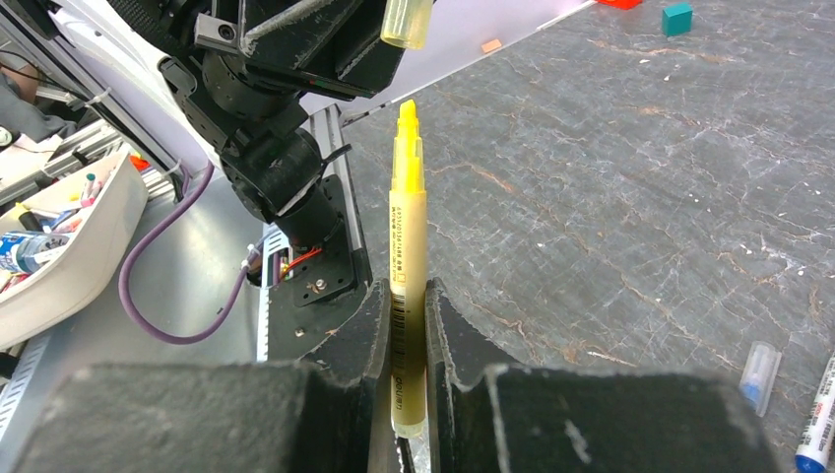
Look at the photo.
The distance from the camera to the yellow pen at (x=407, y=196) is 0.12 meters.
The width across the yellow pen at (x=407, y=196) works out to 0.01 meters.
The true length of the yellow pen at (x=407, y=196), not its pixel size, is 0.10 meters.
